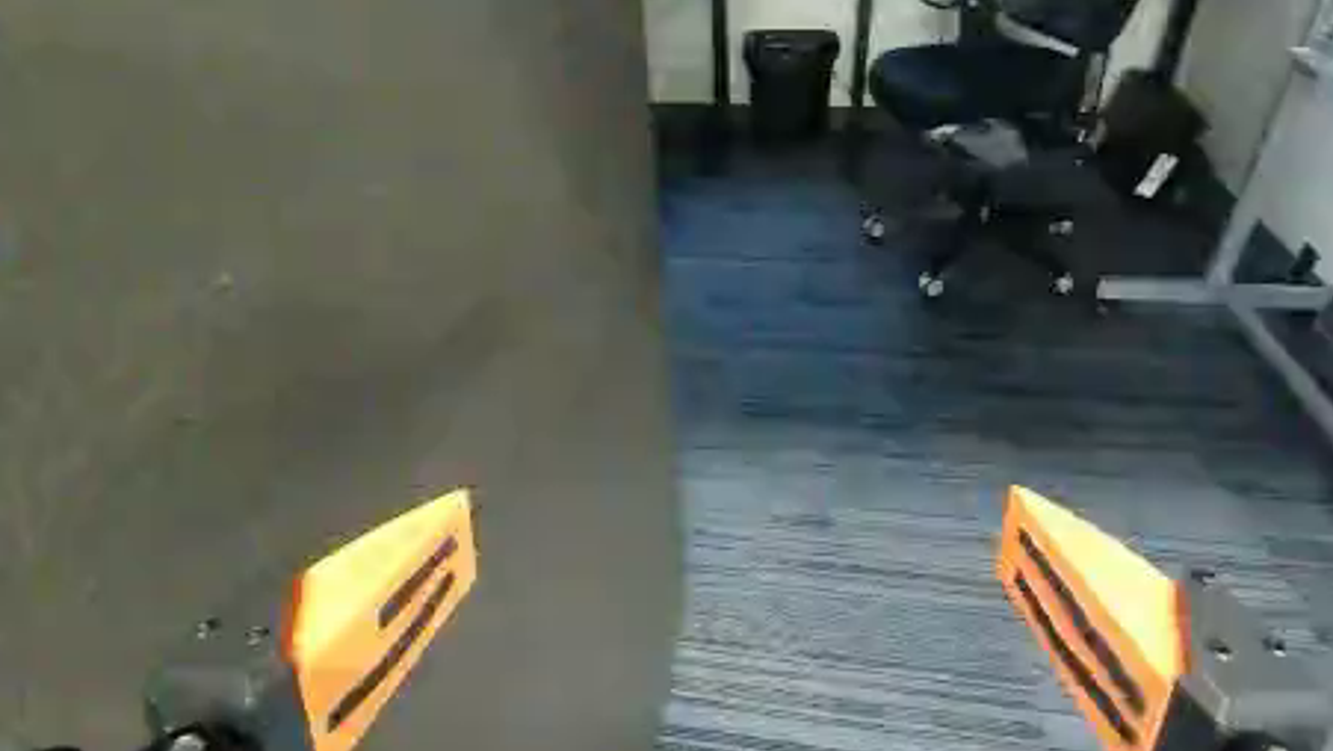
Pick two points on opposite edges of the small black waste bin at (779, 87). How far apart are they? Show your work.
Real size ≈ 30.5 cm
Opposite edges: (752, 87), (829, 87)
Apparent size = 829 − 752 = 77 px
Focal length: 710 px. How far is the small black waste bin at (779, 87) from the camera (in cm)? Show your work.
Depth = focal length × real size / apparent size = 710 × 30.5 / 77 = 281.2 cm
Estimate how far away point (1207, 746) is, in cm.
10.9
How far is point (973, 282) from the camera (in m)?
1.97
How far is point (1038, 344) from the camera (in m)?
1.73
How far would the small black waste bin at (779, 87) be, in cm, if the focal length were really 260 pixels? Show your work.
Depth = focal length × real size / apparent size = 260 × 30.5 / 77 = 103.0 cm
